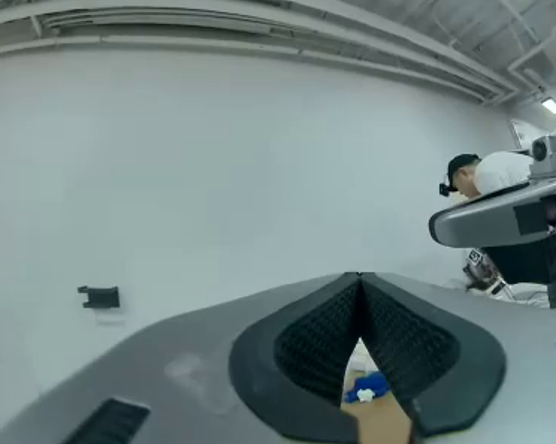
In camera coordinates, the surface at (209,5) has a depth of 36.1 inches.
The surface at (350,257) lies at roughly 49.4 inches from the camera.
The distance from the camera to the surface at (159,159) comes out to 45.0 inches.
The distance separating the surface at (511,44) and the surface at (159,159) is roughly 125.0 inches.
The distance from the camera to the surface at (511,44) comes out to 37.5 inches.
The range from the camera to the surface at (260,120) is 49.6 inches.
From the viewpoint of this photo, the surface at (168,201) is 44.7 inches away.
